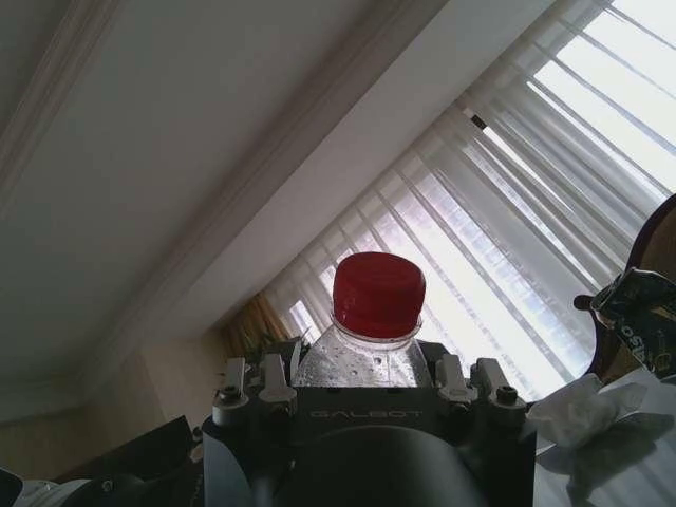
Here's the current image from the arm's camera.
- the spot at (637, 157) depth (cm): 211
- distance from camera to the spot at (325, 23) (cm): 184
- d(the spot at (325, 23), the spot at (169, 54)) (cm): 70
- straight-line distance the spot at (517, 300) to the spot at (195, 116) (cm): 193
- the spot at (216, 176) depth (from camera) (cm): 224
